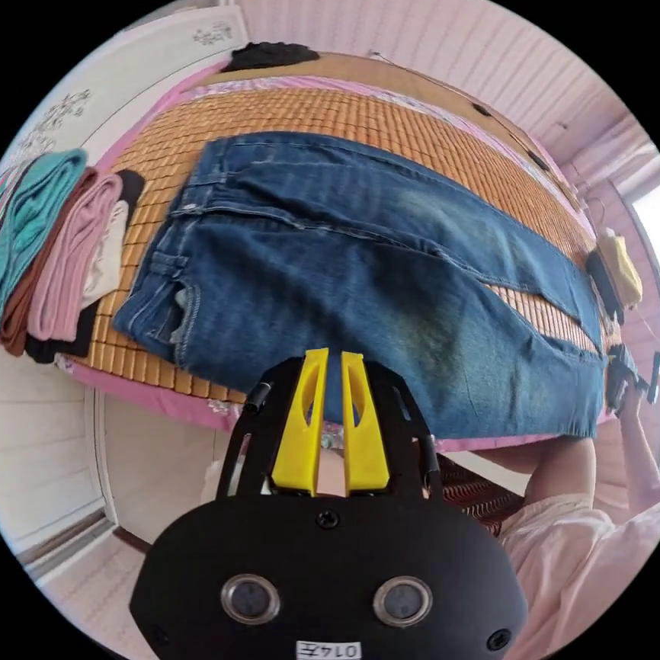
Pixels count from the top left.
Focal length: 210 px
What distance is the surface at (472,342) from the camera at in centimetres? 22.1 centimeters or so.
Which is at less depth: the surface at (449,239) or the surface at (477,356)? The surface at (477,356), by the look of it.
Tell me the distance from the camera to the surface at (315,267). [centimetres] Estimated at 21.1 centimeters.
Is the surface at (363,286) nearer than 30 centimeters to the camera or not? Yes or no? yes
